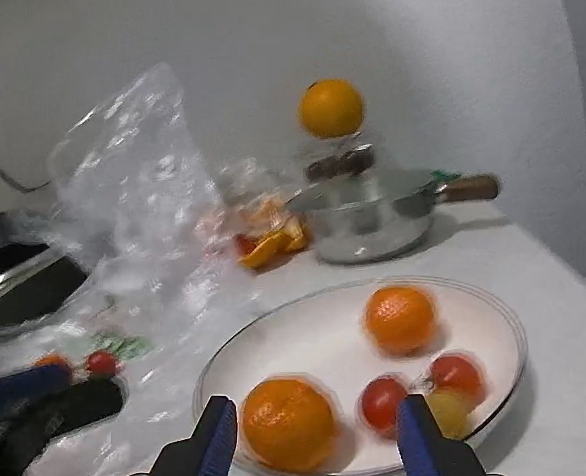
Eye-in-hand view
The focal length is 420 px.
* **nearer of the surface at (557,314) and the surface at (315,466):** surface at (315,466)
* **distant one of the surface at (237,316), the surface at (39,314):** surface at (39,314)
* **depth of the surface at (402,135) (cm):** 67.7
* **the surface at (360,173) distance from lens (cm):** 44.3
